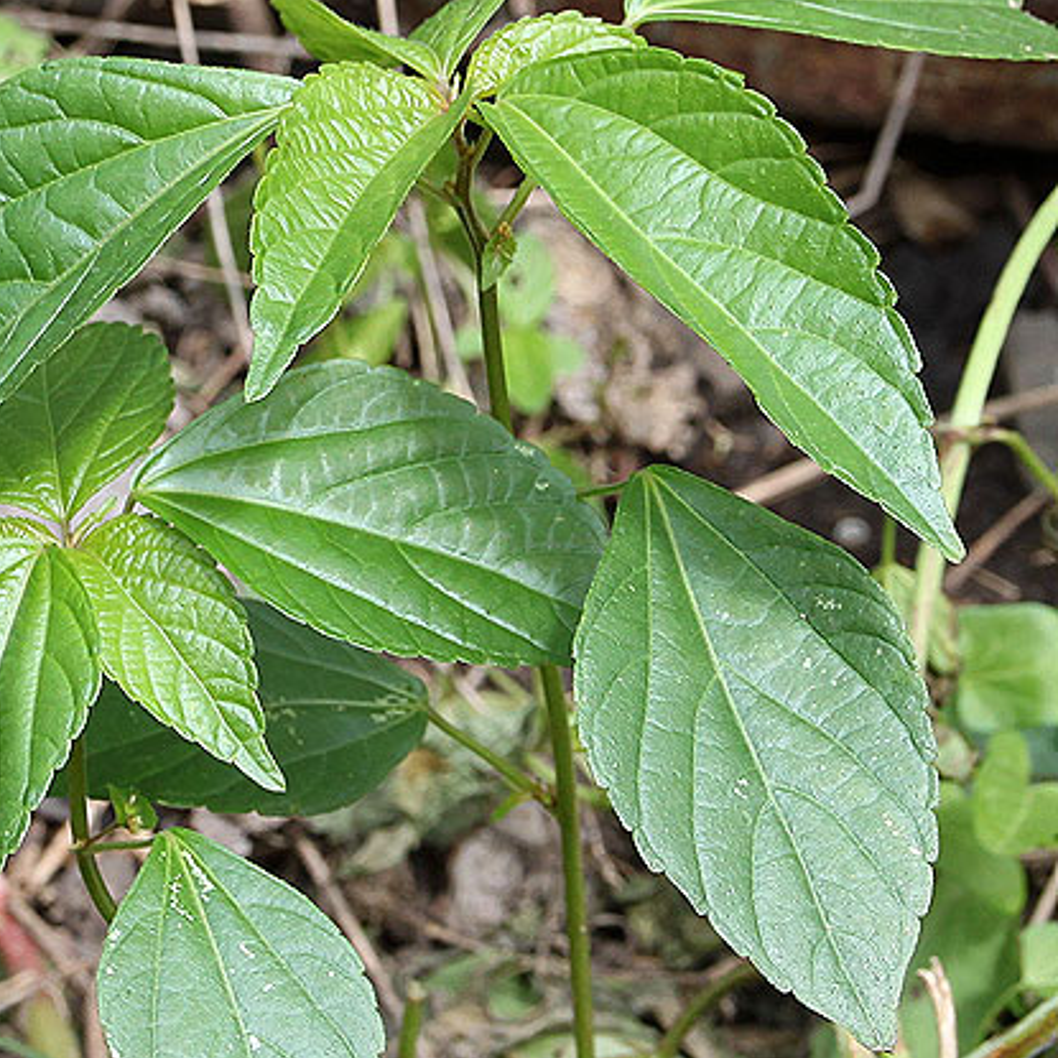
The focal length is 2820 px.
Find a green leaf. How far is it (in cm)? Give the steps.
Position in the image: (766, 738)
Edges: (653, 467), (888, 1043)
Size in the image = √((888 - 653)² + (1043 - 467)²) = 622 px
Actual size ≈ 9.0 cm
Depth = focal length × actual size / size in the image = 2820 × 9.0 / 622 = 40.8 cm
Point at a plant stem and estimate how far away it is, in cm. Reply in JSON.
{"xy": [569, 791], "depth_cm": 45.6}
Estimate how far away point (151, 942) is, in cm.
41.9
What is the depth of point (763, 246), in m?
0.39
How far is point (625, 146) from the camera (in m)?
0.40
